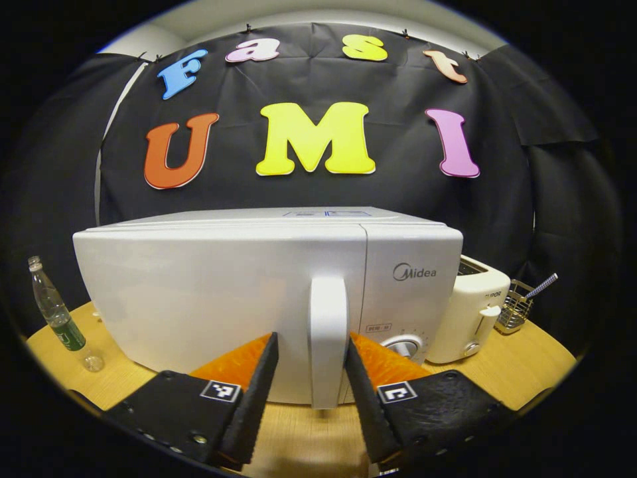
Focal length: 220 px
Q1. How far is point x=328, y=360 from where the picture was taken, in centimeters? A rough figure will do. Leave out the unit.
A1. 10

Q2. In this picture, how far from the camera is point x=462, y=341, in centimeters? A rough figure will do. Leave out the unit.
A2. 20

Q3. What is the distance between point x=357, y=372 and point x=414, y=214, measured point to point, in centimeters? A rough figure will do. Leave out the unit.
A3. 56

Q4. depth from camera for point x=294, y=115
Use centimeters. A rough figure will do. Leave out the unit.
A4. 53

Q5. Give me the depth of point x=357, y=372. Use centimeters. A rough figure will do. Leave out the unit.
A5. 9

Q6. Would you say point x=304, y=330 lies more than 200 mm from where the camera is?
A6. no

